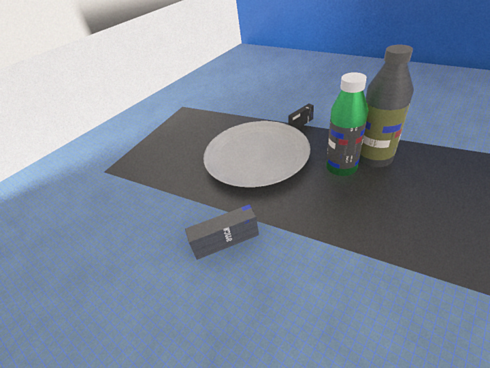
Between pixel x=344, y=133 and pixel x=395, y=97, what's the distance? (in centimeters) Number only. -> 8
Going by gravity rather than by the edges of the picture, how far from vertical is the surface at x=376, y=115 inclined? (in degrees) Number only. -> 0
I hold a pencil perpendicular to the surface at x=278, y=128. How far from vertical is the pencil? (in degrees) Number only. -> 33
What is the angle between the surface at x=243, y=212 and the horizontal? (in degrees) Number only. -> 0
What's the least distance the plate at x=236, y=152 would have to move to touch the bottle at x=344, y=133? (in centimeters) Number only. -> 3
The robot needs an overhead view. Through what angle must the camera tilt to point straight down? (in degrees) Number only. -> 47
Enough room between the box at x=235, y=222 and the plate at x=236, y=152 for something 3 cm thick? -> Yes
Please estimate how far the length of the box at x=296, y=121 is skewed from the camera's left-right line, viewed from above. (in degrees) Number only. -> 39
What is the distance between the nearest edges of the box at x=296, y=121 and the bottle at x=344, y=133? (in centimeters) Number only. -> 11
